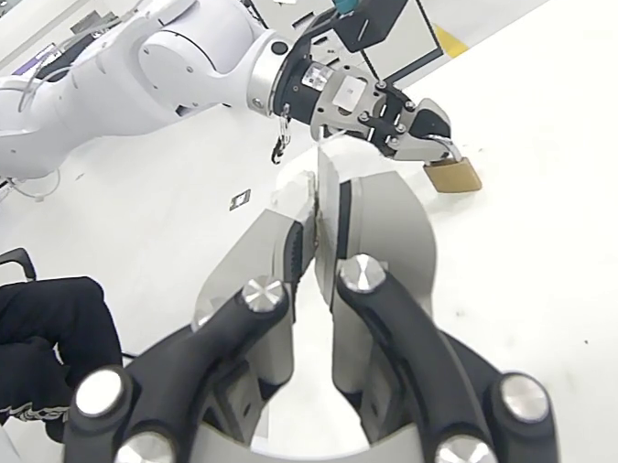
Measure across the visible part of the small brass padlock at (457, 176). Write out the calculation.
Actual size ≈ 4.0 cm
Edge pixels: (430, 181), (477, 174)
Size in pixels = √((477 - 430)² + (181 - 174)²) = 48 px
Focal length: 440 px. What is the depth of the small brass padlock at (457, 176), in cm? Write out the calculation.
Distance from the camera = focal length · actual size / size in pixels = 440 · 4.0 / 48 = 36.7 cm
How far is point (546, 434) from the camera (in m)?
0.064
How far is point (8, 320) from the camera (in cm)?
110.8
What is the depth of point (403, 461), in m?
0.060
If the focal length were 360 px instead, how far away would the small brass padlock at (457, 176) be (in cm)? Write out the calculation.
Distance from the camera = focal length · actual size / size in pixels = 360 · 4.0 / 48 = 30.0 cm
